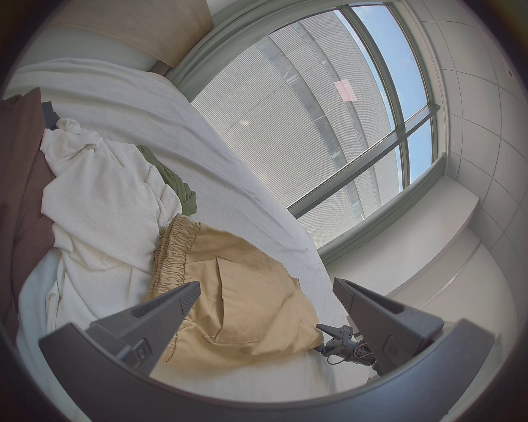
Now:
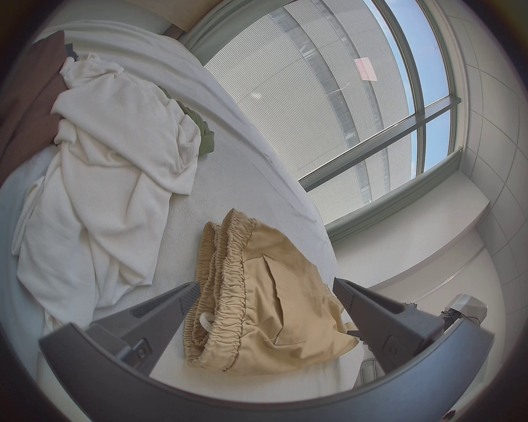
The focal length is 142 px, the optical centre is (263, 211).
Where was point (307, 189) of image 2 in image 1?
[299, 214]
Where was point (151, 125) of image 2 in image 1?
[133, 217]
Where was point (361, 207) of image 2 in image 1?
[354, 224]
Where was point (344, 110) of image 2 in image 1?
[328, 133]
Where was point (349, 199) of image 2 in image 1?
[342, 218]
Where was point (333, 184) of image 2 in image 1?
[324, 205]
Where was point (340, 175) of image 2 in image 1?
[330, 196]
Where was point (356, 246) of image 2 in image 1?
[353, 263]
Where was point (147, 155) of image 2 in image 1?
[134, 252]
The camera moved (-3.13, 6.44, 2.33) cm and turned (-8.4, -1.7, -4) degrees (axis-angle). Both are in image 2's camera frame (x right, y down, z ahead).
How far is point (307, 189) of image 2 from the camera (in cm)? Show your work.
Match in image 1: (299, 214)
Lens distortion: small
With the camera's turn undone = (299, 214) rotated by (8.4, 1.7, 4) degrees = (304, 196)
Parallax in y = 196 - 189 = 7 px, too small to triangulate
Depth by eye: about 140.1 cm
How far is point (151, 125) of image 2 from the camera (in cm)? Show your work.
Match in image 1: (133, 217)
Lens distortion: too large to triangulate
Depth by eye: about 10.5 cm
